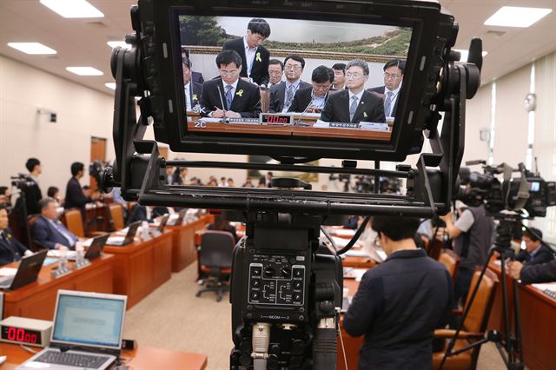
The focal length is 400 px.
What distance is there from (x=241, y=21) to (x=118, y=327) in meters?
1.80

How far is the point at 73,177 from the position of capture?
677 centimetres

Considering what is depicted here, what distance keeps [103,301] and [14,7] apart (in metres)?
4.93

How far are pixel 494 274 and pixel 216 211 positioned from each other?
2.64m

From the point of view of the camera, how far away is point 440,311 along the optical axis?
193 centimetres

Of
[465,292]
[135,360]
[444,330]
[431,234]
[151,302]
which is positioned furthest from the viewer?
[431,234]

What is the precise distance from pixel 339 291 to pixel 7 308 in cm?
280

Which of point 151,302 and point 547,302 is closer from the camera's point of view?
point 547,302

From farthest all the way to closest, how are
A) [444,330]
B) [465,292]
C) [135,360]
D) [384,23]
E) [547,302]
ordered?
[465,292] > [547,302] > [444,330] > [135,360] > [384,23]

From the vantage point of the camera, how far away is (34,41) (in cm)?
675

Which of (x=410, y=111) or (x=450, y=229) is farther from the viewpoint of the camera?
(x=450, y=229)

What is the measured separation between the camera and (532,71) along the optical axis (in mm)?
6875

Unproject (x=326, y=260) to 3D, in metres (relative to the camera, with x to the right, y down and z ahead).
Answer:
(0.11, 0.17, 0.90)

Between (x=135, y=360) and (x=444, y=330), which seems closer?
(x=135, y=360)

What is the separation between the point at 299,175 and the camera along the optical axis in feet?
3.94

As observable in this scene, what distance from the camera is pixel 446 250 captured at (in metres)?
4.54

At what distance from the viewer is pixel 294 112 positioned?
2.88 ft

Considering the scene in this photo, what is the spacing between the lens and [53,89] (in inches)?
380

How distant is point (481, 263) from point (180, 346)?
321 centimetres

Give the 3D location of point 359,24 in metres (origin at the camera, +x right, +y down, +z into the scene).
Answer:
(0.16, -0.31, 0.78)

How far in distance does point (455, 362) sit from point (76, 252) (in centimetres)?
334

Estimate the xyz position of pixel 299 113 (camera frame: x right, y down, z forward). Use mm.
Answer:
(47, -158, 878)

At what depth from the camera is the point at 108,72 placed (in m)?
8.71
